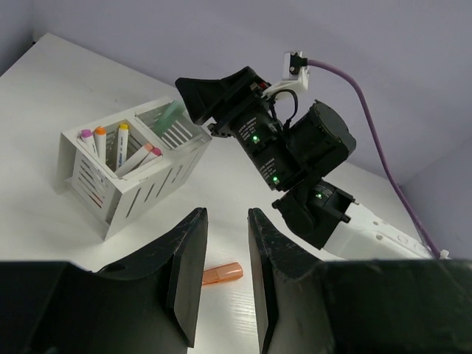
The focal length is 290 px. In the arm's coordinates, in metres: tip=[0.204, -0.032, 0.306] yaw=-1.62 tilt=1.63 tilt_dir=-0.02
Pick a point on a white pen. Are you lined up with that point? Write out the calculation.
White pen: pixel (123, 132)
Where the gripper would land if lowered straight down: (119, 346)
Offset right in the picture ≈ -0.080 m
Offset up in the picture ≈ 0.233 m
Picture right, in the arm's axes = (cos(yaw), sin(yaw)) = (cos(-1.62), sin(-1.62)) = (-0.049, -0.999)
Picture up, in the arm's axes = (-sin(yaw), cos(yaw)) = (0.999, -0.049)
Move = offset right × picture right + offset up × picture up = -0.080 × (-0.049, -0.999) + 0.233 × (0.999, -0.049) = (0.237, 0.069) m
Goal = tip + move = (0.204, -0.032) + (0.237, 0.069) = (0.441, 0.037) m
Length of the move = √(0.237² + 0.069²) = 0.247 m
Lined up (within 0.02 m)? 0.247 ≥ 0.02, so no
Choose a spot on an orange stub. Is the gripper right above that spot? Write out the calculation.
Orange stub: pixel (230, 272)
Where the gripper would land if lowered straight down: (119, 346)
Offset right in the picture ≈ 0.139 m
Offset up in the picture ≈ 0.119 m
Picture right, in the arm's axes = (cos(yaw), sin(yaw)) = (cos(-1.62), sin(-1.62)) = (-0.049, -0.999)
Picture up, in the arm's axes = (-sin(yaw), cos(yaw)) = (0.999, -0.049)
Move = offset right × picture right + offset up × picture up = 0.139 × (-0.049, -0.999) + 0.119 × (0.999, -0.049) = (0.112, -0.145) m
Goal = tip + move = (0.204, -0.032) + (0.112, -0.145) = (0.316, -0.177) m
Length of the move = √(0.112² + (-0.145)²) = 0.183 m
Lined up (within 0.02 m)? 0.183 ≥ 0.02, so no
